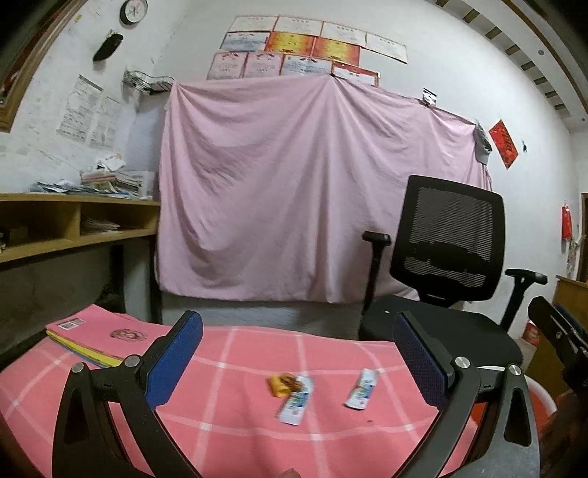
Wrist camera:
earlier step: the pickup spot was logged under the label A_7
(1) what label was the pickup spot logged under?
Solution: it was logged under A_7.
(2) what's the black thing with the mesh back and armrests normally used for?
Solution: it's a chair, so it's for sitting on.
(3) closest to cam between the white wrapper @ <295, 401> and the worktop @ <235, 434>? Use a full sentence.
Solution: Comparing the white wrapper @ <295, 401> and the worktop @ <235, 434>, the smaller distance from the camera belongs to the worktop.
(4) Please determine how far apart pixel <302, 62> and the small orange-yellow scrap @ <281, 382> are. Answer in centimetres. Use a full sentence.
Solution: A straight line from pixel <302, 62> to the small orange-yellow scrap @ <281, 382> would be 137.1 cm long.
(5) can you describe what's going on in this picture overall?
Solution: a pair of black gripper fingers reaches over a table with a pink checked cover, where a few small wrapper-like items are lying. behind it there's a black office chair and a big pink cloth hung on a pale wall. there's also a wooden shelf with papers on the left and a clock up high.
